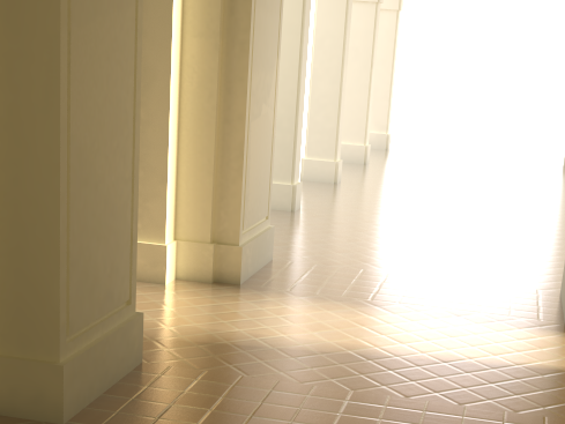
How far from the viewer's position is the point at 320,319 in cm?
992

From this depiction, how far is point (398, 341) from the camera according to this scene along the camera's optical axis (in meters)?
9.32

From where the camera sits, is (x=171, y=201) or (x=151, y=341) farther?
(x=171, y=201)

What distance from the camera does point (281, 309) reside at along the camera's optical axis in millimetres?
10219

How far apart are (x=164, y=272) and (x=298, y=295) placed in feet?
4.78

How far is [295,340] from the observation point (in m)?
9.15

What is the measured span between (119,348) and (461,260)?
263 inches

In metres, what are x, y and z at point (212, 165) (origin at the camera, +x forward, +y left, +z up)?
(10.96, 0.75, 0.48)

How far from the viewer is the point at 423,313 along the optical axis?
10407 mm

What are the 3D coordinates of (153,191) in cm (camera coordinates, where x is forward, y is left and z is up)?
(1083, 136, 20)

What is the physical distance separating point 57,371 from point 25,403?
349mm

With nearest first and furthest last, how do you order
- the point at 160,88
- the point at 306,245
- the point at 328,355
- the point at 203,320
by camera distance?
the point at 328,355, the point at 203,320, the point at 160,88, the point at 306,245

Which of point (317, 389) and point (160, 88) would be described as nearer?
point (317, 389)

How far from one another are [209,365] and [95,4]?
3.00 m

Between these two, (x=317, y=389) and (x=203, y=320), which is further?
(x=203, y=320)

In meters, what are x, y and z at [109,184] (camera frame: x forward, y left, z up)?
(7.39, 1.24, 0.19)

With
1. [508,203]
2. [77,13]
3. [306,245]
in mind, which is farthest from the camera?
[508,203]

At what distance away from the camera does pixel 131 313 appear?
26.4 ft

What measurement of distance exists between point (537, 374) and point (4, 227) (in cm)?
461

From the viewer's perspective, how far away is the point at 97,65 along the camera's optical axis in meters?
7.04

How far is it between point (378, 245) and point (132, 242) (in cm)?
650

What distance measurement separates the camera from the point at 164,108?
10.7 m

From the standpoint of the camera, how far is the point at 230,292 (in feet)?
35.3
